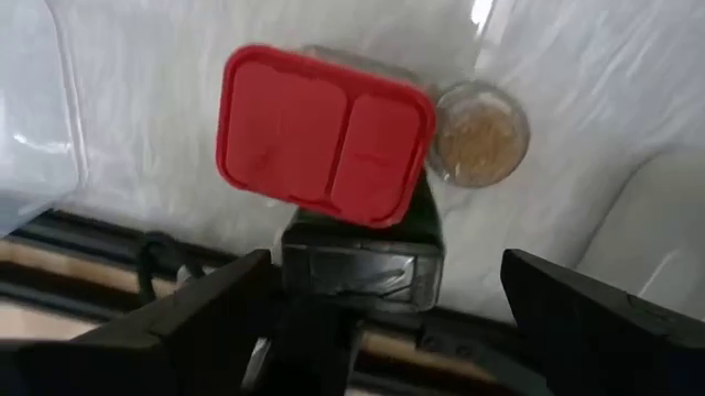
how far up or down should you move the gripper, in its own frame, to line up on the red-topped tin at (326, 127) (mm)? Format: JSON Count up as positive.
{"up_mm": 40}

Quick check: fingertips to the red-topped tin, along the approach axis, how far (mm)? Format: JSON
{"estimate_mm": 8}

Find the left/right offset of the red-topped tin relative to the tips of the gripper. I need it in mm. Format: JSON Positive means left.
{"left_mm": 18}

